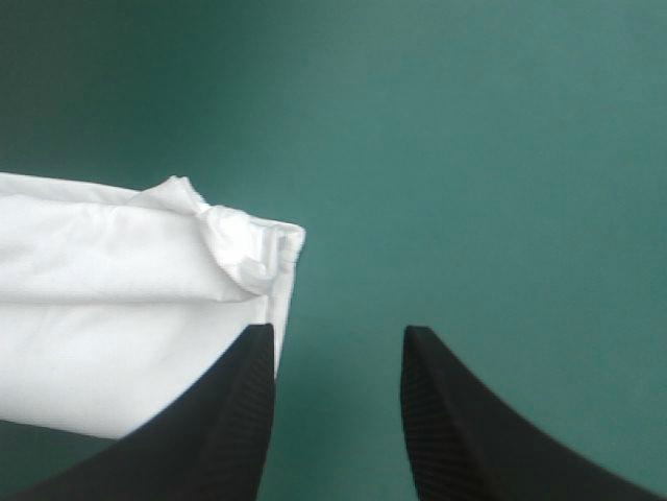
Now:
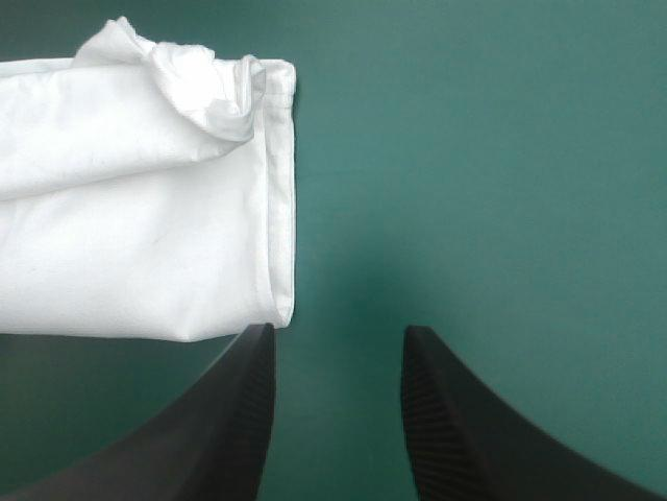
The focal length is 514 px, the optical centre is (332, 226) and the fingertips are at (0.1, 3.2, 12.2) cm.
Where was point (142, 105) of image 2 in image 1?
[184, 248]
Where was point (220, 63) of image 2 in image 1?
[254, 227]
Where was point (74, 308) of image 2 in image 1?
[80, 407]
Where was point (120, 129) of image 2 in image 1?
[162, 264]
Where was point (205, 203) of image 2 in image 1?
[211, 330]
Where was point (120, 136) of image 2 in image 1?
[160, 270]
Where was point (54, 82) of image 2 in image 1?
[113, 215]
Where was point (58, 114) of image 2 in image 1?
[110, 242]
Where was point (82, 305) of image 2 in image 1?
[88, 406]
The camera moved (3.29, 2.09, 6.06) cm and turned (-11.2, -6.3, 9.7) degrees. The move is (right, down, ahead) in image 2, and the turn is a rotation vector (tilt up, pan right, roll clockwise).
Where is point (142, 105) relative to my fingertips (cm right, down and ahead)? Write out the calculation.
Same point in image 1: (184, 248)
Lens distortion: small
With the camera's turn undone = (184, 248) rotated by (11.2, 6.3, -9.7) degrees = (240, 168)
Disparity in x = 240 - 142 = 98 px
Pixels from centre = 240 - 332 = -92 px
Depth = (focal length * move right - pixels from centre * move ahead) / disparity = (514 * 3.29 - (-92) * 6.06) / 98 = (1691.06 - (-557.52)) / 98 = 2248.58 / 98 = 22.9 cm
Right of the camera ~ -8.4 cm
Down from the camera ~ -5.3 cm
From the fingertips = (right, down, depth) - fingertips = (-8.4, -5.3, 22.9) - (0.1, 3.2, 12.2) = (-8.5, -8.5, 10.7) cm
Is that point where the fingertips would close? no
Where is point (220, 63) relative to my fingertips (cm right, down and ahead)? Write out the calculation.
Same point in image 1: (254, 227)
Lens distortion: small
With the camera's turn undone = (254, 227) rotated by (11.2, 6.3, -9.7) degrees = (303, 135)
Disparity in x = 303 - 220 = 83 px
Pixels from centre = 303 - 332 = -29 px
Depth = (focal length * move right - pixels from centre * move ahead) / disparity = (514 * 3.29 - (-29) * 6.06) / 83 = (1691.06 - (-175.74)) / 83 = 1866.8 / 83 = 22.5 cm
Right of the camera = (x - centre x) * depth / focal length = (220 - 332) * 22.5 / 514 = -4.9 cm
Down from the camera = (y - centre y) * depth / focal length = (63 - 226) * 22.5 / 514 = -7.1 cm
From the fingertips = (right, down, depth) - fingertips = (-4.9, -7.1, 22.5) - (0.1, 3.2, 12.2) = (-5.0, -10.3, 10.3) cm
Is that point where the fingertips would close? no
